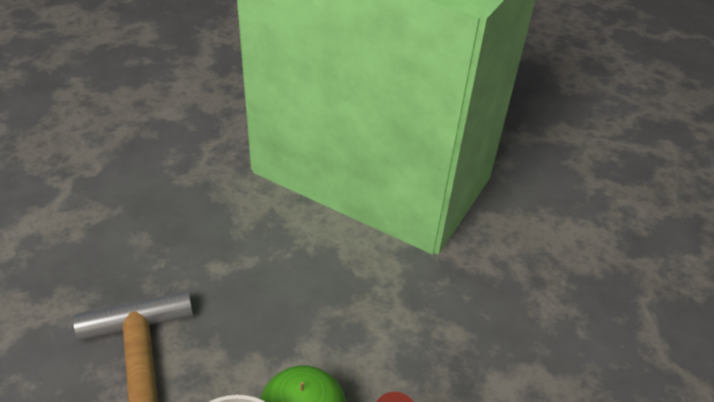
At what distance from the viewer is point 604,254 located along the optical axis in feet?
2.52

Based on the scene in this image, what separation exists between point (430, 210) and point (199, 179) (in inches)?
11.85

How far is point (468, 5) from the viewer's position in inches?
22.24

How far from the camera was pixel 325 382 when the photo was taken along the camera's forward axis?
559mm

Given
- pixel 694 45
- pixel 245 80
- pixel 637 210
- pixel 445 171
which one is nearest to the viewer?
pixel 445 171

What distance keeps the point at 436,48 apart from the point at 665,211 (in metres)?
0.42

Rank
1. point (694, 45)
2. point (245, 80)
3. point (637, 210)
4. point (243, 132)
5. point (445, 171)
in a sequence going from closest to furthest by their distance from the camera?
point (445, 171)
point (245, 80)
point (637, 210)
point (243, 132)
point (694, 45)

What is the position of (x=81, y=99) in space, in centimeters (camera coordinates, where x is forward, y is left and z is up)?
(93.4, 39.0, 14.4)

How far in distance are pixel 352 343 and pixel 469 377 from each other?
12.0 cm

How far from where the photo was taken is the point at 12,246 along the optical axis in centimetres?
73.4

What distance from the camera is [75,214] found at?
77.3 centimetres

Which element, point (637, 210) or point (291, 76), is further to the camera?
point (637, 210)

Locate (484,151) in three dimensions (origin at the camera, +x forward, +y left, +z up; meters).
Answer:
(0.761, -0.147, 0.057)

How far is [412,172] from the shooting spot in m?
0.69

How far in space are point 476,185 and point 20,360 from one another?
0.52 metres

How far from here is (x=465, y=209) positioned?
2.608 ft

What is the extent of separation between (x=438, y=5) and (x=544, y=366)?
36.4cm

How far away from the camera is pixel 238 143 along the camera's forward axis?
2.893ft

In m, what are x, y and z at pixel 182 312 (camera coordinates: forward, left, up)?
(0.661, 0.175, -0.111)

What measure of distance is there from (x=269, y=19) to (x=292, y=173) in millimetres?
200

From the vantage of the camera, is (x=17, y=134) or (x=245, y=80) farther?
(x=17, y=134)

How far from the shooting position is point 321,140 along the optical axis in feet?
2.42
